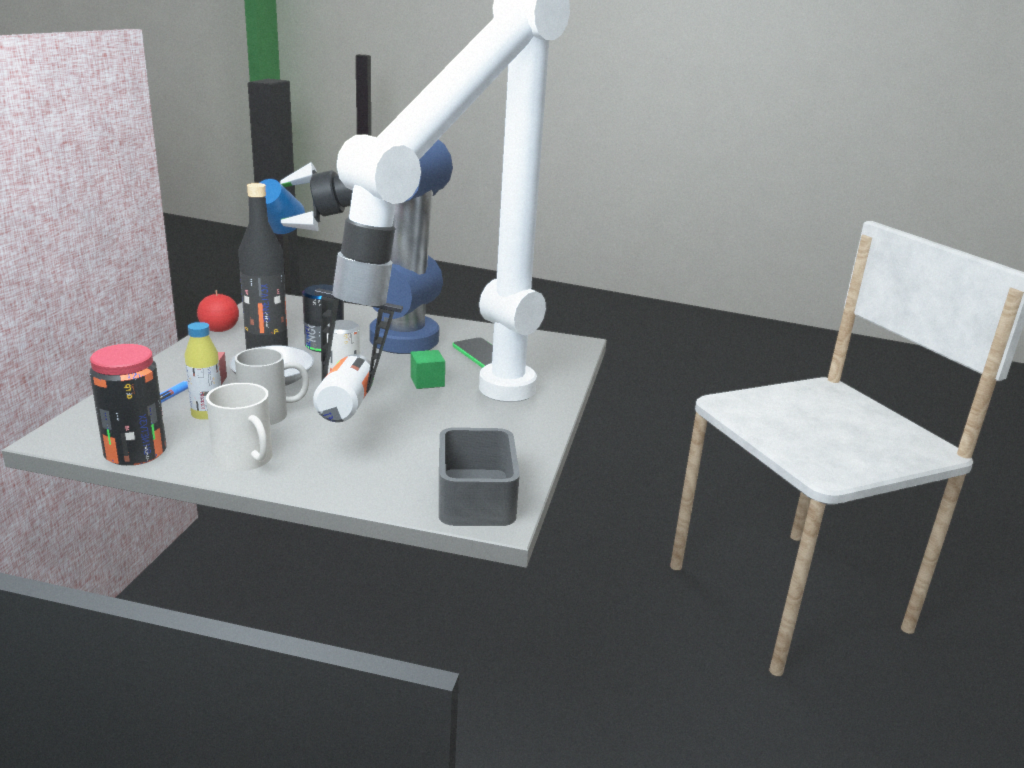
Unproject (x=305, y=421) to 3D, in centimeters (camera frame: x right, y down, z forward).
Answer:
(-32.4, 5.9, 133.9)

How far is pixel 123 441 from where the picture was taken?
116.9cm

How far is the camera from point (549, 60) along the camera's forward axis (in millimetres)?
3751

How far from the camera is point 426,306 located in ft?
12.18

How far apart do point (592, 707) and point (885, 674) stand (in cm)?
65.2

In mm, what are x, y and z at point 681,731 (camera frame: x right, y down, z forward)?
(327, 671, 1651)

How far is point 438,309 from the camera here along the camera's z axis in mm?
3686

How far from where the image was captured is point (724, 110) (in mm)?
3568

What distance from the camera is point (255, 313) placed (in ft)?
5.00

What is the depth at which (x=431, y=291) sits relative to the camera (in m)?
1.61

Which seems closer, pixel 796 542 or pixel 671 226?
pixel 796 542

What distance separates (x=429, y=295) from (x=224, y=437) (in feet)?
1.80

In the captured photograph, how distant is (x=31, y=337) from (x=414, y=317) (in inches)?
27.06

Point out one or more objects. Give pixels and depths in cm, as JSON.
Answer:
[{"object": "jar", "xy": [128, 404], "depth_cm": 114.9}, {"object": "bottle", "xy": [262, 277], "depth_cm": 149.8}]

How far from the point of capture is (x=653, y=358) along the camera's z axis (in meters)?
3.33

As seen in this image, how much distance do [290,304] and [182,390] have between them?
448 mm

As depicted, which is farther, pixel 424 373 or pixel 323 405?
pixel 424 373

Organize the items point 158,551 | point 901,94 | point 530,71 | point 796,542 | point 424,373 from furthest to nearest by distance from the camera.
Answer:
1. point 901,94
2. point 796,542
3. point 158,551
4. point 424,373
5. point 530,71
